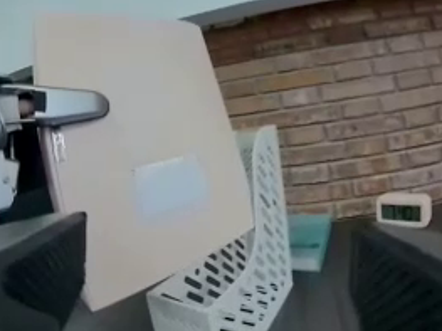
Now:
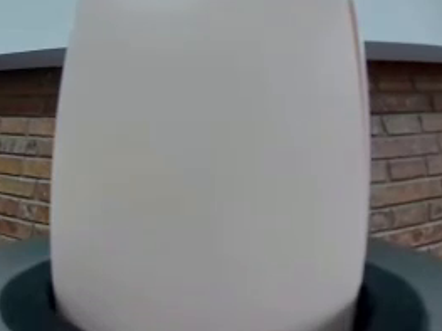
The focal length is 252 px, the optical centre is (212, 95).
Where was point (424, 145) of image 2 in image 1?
[427, 59]
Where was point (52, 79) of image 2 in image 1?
hidden
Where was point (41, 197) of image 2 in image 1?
hidden
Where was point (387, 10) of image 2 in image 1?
out of view
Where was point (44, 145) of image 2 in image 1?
hidden
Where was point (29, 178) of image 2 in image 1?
hidden
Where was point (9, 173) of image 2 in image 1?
hidden
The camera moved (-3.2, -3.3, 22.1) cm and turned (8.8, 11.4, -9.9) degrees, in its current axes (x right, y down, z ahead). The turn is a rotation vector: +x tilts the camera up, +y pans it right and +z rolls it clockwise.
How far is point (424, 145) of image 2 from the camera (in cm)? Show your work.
Match in image 1: (427, 59)
Lens distortion: too large to triangulate
Depth ≈ 55.2 cm
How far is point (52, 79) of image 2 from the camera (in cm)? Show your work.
Match in image 1: hidden, so can't triangulate
Depth ≈ 67.0 cm
